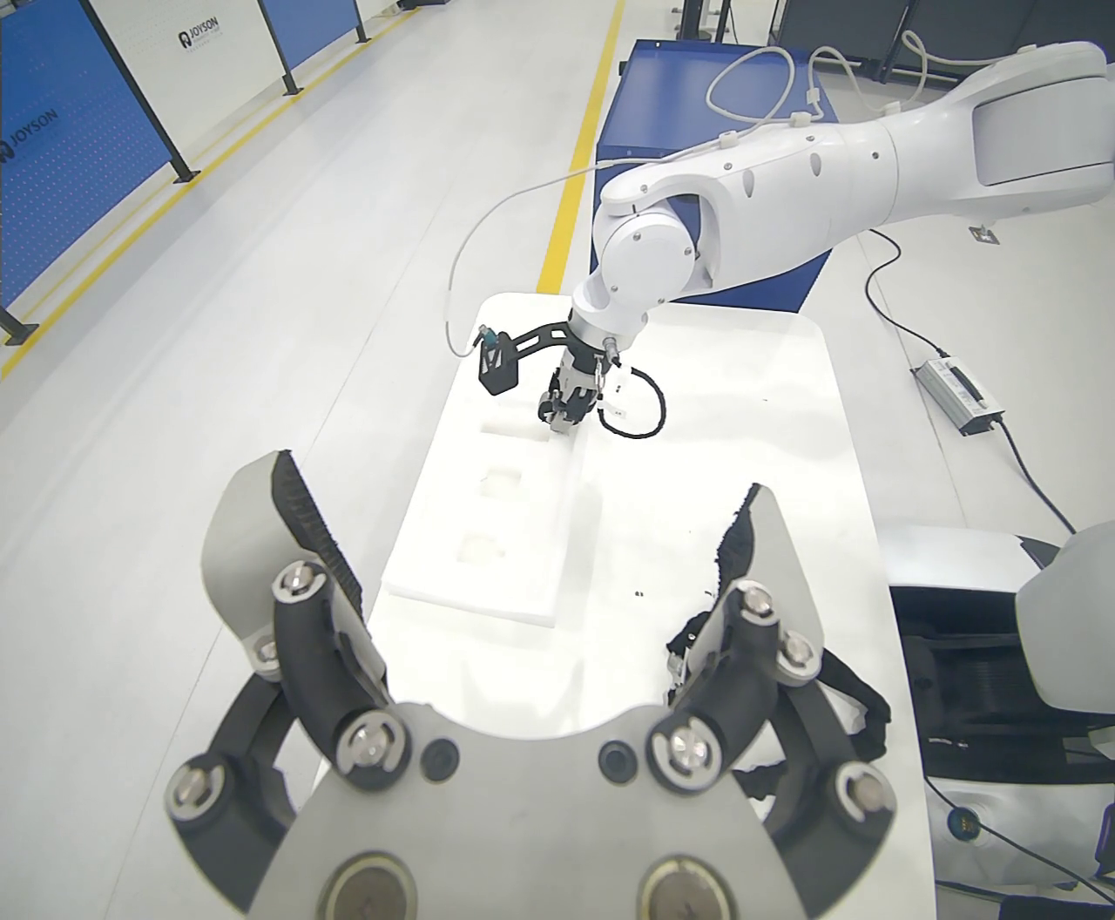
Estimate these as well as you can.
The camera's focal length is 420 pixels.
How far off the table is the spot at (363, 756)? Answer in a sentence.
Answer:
Its height is 17 inches.
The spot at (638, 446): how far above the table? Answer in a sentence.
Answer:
Its height is 0 inches.
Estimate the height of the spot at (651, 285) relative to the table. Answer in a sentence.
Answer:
Its height is 11 inches.
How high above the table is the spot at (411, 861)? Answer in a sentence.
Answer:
It's 17 inches up.
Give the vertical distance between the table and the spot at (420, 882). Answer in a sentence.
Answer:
Its height is 17 inches.
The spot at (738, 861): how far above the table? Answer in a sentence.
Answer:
Its height is 17 inches.
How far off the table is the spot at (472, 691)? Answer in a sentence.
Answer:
It's 0 inches up.
